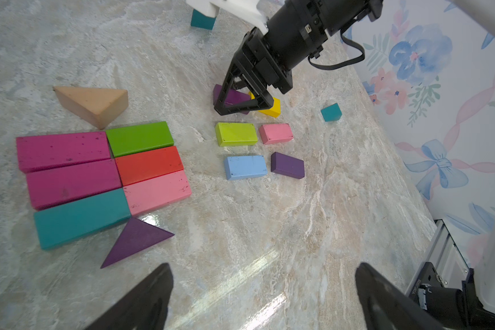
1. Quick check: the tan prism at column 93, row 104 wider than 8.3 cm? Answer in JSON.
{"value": false}
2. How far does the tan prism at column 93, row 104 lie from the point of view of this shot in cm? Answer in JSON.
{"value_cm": 18.8}
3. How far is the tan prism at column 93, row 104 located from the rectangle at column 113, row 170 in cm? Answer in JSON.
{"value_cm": 6.4}
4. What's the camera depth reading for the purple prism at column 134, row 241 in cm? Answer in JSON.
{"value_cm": 16.8}
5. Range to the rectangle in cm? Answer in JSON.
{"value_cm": 19.0}
